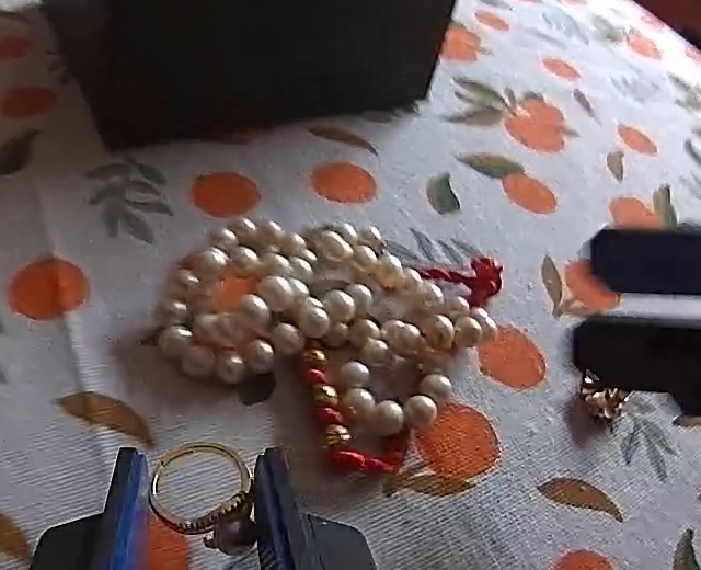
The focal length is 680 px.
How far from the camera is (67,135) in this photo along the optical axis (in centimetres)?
20.2

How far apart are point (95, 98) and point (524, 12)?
0.267 m

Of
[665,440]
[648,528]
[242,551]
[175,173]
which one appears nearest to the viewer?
[242,551]

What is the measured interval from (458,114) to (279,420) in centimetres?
15.8

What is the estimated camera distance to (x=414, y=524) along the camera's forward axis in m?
0.143

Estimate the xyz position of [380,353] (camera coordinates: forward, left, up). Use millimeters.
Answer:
(162, -7, -16)

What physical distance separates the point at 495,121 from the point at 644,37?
21.1 cm

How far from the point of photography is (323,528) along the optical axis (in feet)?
0.318

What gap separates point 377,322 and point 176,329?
0.050 meters

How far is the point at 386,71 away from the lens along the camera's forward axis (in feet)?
0.771

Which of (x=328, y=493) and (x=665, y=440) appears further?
(x=665, y=440)

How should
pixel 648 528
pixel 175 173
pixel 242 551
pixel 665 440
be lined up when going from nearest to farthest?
pixel 242 551 → pixel 648 528 → pixel 665 440 → pixel 175 173

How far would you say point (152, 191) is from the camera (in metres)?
0.192

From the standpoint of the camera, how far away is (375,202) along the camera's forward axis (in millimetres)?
212

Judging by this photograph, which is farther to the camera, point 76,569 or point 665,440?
point 665,440

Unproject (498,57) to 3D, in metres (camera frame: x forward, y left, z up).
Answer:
(0.309, -0.075, 0.108)

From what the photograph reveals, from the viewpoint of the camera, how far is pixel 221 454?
0.143 metres

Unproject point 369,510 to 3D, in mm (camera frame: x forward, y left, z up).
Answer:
(143, -5, -49)

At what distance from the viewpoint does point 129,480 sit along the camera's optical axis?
0.337 feet

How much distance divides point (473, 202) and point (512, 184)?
0.022 metres

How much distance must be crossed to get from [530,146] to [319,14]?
104 mm

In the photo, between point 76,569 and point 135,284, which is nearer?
point 76,569

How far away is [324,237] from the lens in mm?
182
